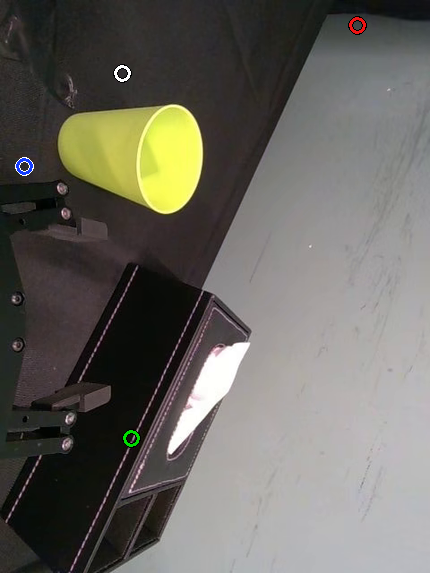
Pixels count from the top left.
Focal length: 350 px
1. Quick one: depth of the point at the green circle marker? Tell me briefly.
About 27.0 centimeters from the camera.
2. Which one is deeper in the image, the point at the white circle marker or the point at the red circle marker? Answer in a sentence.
The point at the red circle marker is further.
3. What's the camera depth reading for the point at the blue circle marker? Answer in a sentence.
The camera is 22.1 centimeters from the point at the blue circle marker.
